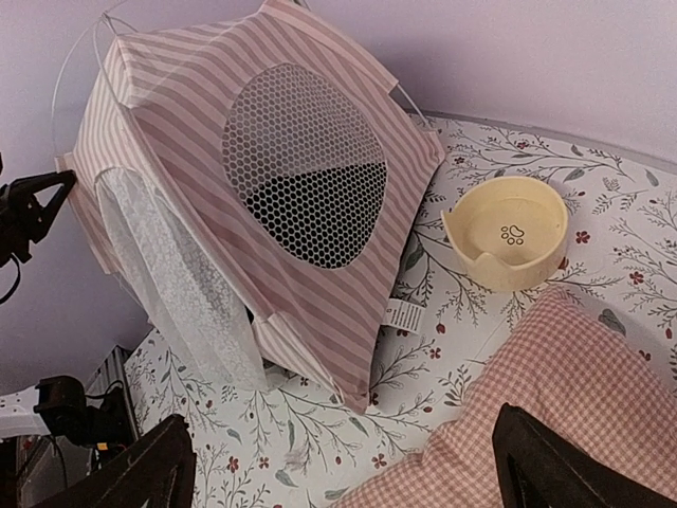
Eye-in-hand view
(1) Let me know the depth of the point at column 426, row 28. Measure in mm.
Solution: It's about 456 mm away.
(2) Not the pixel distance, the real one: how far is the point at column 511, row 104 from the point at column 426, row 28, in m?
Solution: Just about 0.169 m.
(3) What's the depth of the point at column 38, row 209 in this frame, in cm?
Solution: I'd say 30.5 cm.
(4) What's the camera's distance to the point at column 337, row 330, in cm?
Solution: 29.3 cm or so.
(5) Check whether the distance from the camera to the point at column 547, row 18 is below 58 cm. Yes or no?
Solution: yes
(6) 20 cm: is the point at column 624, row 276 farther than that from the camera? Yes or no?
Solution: yes
